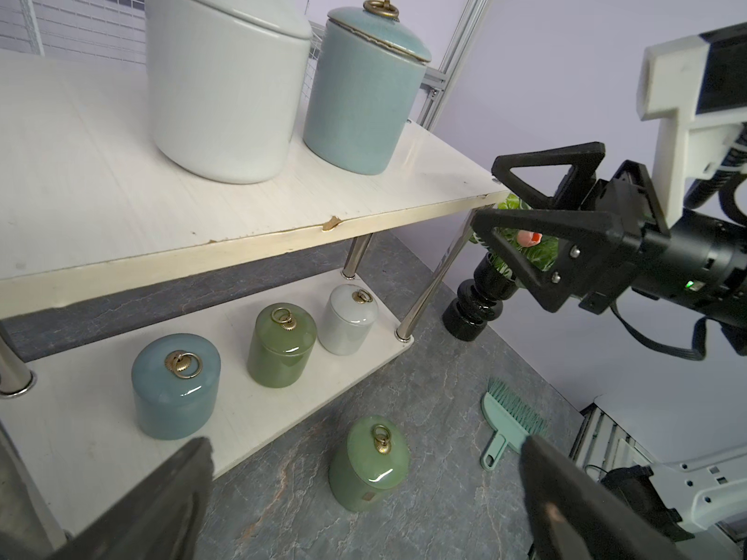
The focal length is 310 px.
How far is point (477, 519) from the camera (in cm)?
44.8
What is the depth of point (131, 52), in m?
0.411
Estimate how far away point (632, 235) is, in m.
0.162
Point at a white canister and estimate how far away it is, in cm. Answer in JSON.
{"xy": [226, 49], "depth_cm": 13.2}
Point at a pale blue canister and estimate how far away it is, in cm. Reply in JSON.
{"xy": [176, 368], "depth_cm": 29.1}
